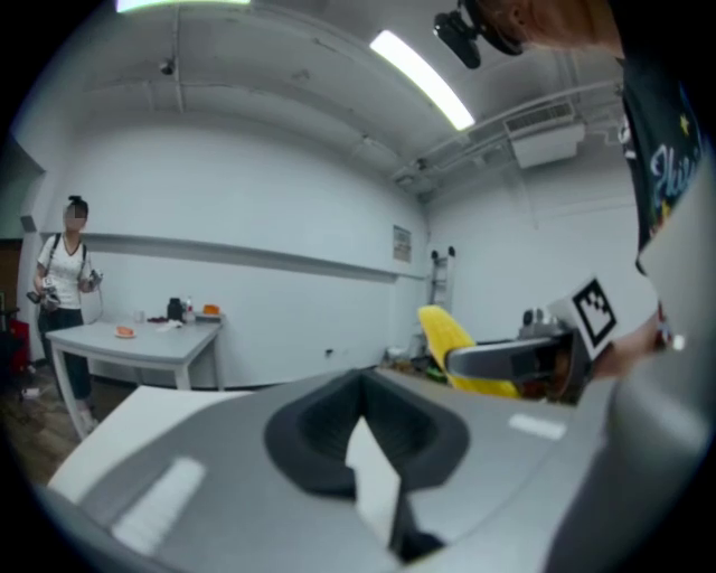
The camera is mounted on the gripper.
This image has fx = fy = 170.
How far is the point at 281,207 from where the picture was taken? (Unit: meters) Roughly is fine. roughly 1.58 meters
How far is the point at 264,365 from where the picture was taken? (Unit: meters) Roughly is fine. roughly 1.53 meters
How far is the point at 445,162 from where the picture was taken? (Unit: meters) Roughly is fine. roughly 2.01 meters
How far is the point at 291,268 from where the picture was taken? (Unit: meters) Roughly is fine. roughly 1.73 meters
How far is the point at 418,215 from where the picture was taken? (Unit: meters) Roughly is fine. roughly 2.90 meters
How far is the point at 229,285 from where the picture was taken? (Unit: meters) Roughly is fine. roughly 1.38 meters
